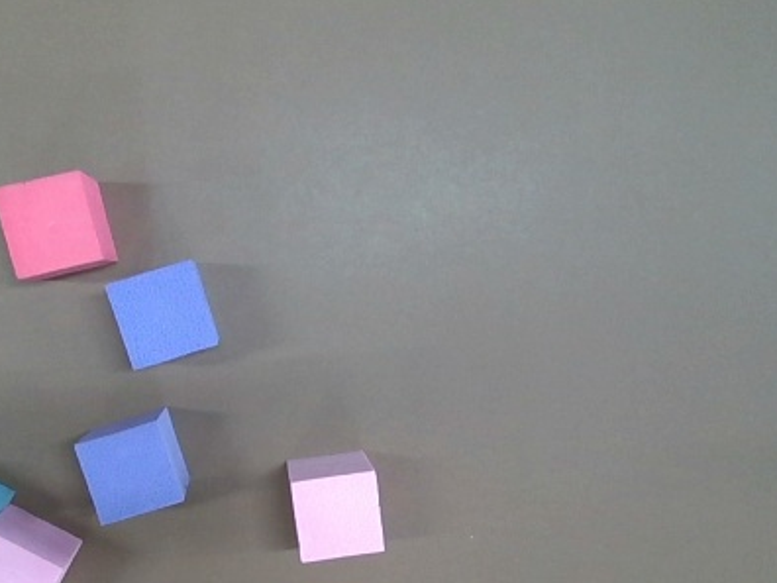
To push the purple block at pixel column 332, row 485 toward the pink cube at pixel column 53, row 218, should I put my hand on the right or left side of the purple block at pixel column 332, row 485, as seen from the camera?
right

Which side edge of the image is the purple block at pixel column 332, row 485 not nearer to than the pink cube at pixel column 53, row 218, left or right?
left

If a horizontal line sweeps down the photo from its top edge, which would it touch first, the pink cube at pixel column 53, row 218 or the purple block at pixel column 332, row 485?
the pink cube

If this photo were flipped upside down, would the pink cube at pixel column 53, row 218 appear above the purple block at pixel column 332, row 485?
no

